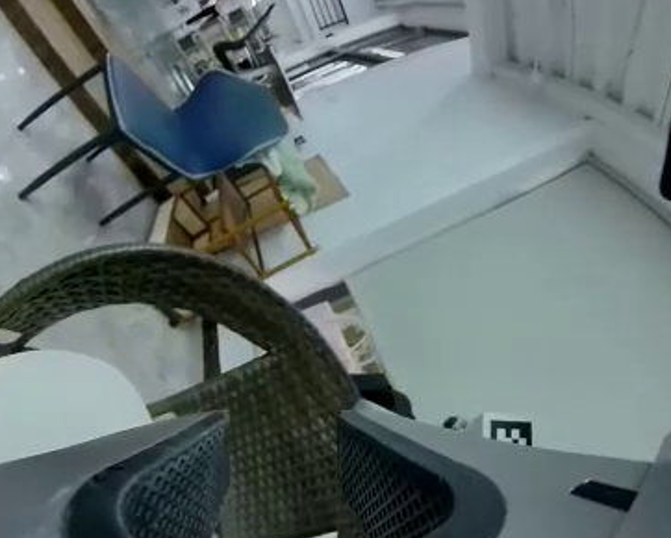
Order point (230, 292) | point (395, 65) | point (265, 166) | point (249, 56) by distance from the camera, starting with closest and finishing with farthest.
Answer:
point (230, 292) < point (265, 166) < point (249, 56) < point (395, 65)

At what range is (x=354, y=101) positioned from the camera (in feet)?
7.875

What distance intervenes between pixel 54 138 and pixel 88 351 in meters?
0.822

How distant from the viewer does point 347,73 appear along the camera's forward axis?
3.927 m

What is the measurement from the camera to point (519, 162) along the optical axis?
4.442 ft

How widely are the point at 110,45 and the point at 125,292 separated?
1.729 m

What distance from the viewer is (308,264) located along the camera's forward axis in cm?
134.6

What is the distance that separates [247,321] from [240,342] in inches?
35.06

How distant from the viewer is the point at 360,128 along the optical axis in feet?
6.615

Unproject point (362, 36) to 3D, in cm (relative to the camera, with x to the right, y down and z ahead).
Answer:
(80.5, -523.5, 534.9)

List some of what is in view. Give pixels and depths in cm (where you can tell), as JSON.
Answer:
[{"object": "wicker armrest", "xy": [295, 416], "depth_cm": 36.9}, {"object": "cushion", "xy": [32, 409]}]

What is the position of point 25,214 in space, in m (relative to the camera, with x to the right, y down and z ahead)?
(-0.852, -0.162, 0.484)

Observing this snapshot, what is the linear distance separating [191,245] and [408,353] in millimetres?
1229

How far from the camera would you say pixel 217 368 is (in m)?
1.084

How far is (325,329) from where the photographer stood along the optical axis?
110.7 centimetres

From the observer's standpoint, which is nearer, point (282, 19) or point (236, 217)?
point (236, 217)

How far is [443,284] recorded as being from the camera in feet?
4.212

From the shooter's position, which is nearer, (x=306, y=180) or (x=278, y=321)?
(x=278, y=321)
